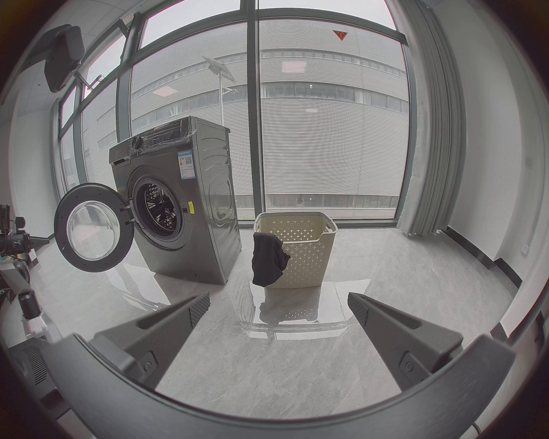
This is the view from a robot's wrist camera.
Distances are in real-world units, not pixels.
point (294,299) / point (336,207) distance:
98.0 cm
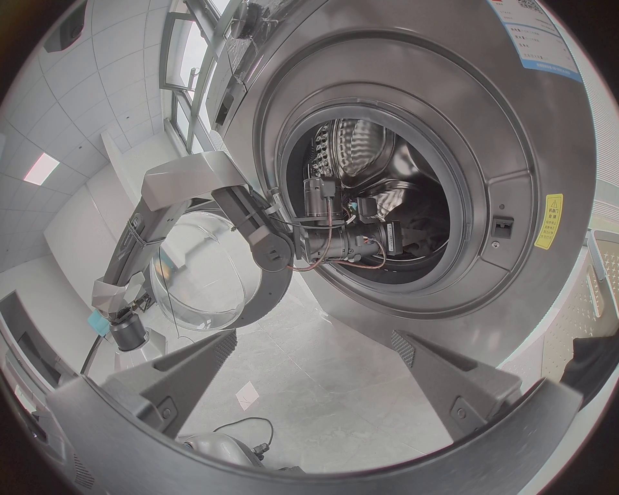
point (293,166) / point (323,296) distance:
42.5 cm
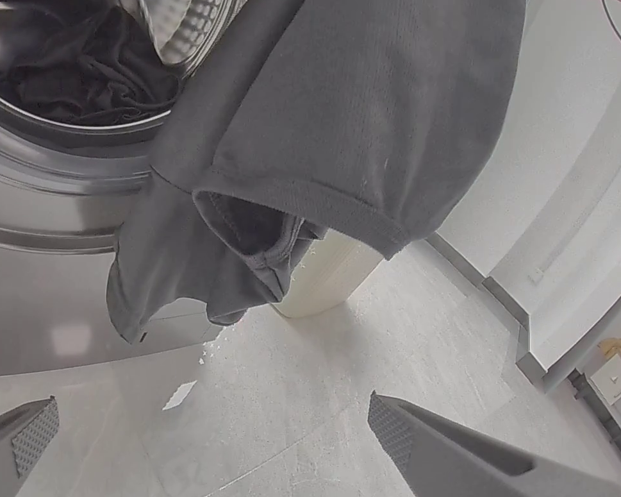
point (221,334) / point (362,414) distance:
33.9 cm
